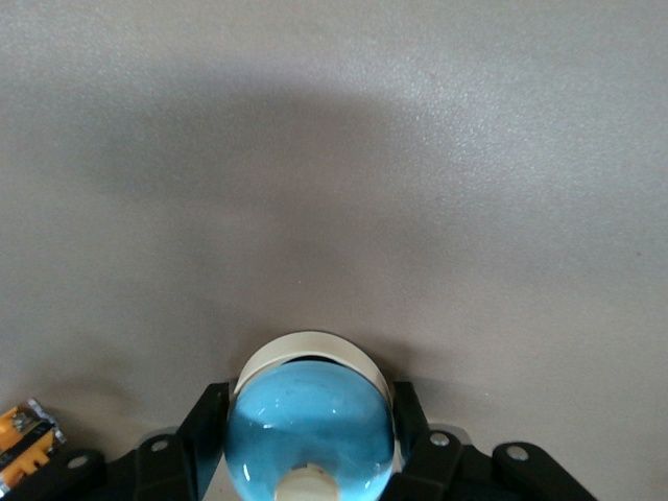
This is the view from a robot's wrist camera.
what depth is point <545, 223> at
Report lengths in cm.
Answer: 13.5
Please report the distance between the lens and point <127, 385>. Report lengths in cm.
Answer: 15.9
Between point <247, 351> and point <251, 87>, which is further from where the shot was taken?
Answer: point <247, 351>
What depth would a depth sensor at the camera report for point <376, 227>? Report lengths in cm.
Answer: 13.8
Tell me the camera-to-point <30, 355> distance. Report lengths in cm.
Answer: 15.7
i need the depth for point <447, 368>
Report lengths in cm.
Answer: 15.2
